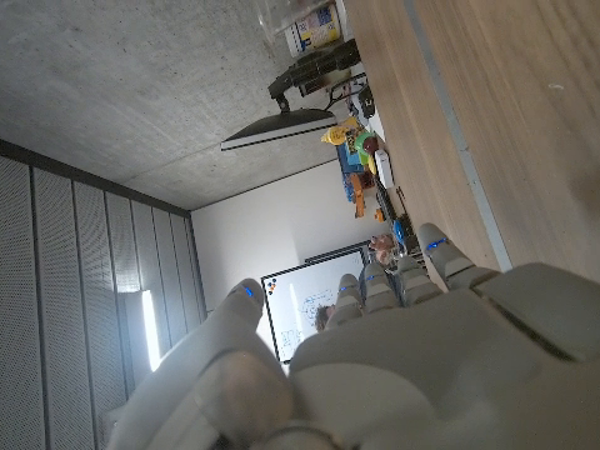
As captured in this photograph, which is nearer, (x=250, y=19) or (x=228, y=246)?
(x=250, y=19)

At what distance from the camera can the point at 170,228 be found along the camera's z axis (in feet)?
7.527

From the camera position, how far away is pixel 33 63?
106.2cm

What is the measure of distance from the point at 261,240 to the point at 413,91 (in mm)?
2149

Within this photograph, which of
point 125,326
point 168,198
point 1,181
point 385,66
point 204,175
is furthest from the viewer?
point 168,198

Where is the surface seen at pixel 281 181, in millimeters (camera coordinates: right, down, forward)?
(-157, -343, 2452)

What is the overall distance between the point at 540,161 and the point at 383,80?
0.332 metres

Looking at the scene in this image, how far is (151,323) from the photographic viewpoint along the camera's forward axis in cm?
169.3

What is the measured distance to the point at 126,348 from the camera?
159.8 cm

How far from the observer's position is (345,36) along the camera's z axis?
99.1 cm

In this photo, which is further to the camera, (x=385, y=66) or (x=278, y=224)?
(x=278, y=224)

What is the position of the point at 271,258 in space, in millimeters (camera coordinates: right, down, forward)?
(-236, 261, 2339)

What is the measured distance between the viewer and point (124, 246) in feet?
5.934

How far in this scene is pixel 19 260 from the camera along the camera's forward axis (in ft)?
4.114

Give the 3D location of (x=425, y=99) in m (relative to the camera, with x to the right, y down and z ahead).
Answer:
(0.124, -0.114, 0.276)

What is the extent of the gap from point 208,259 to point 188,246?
19.5 centimetres

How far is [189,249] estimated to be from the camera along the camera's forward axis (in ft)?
8.018

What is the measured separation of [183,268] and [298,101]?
1523mm

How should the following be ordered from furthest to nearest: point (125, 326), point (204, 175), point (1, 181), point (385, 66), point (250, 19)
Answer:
point (204, 175)
point (125, 326)
point (1, 181)
point (250, 19)
point (385, 66)

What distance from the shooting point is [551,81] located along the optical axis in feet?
0.402

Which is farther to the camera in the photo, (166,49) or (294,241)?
(294,241)

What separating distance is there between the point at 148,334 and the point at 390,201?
5.105ft

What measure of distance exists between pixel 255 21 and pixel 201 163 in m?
1.013
